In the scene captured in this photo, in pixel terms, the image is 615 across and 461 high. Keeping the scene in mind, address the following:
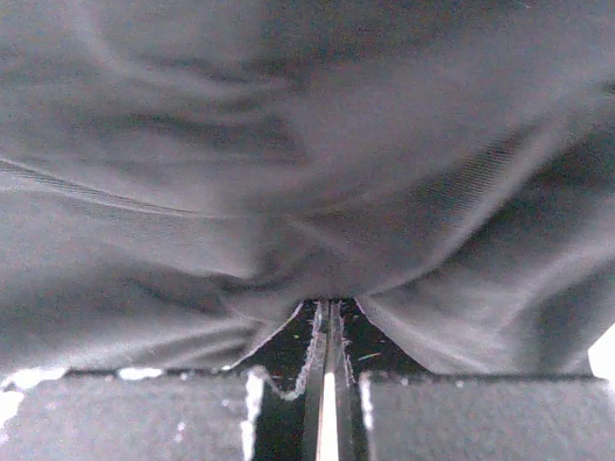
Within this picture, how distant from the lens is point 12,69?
10.9 cm

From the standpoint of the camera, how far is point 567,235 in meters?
0.12

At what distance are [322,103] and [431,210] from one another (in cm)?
4.0

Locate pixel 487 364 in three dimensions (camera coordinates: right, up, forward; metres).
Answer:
(0.060, -0.045, 0.150)

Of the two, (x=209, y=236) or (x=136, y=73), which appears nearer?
(x=136, y=73)

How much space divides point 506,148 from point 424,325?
0.06 meters

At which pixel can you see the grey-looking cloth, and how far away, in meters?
[305,129], 0.108 meters

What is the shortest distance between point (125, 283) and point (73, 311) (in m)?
0.02

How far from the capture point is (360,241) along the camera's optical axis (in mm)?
126

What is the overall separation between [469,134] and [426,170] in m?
0.01

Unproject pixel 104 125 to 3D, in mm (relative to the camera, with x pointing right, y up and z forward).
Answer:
(-50, 26, 115)

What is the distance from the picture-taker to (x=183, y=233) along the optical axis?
0.13 m

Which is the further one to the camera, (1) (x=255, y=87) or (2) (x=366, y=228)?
(2) (x=366, y=228)

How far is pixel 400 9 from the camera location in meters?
0.09

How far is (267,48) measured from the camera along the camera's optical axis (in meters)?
0.10

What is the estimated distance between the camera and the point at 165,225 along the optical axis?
0.13 metres

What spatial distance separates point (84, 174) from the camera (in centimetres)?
12.2

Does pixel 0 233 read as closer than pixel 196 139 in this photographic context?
No
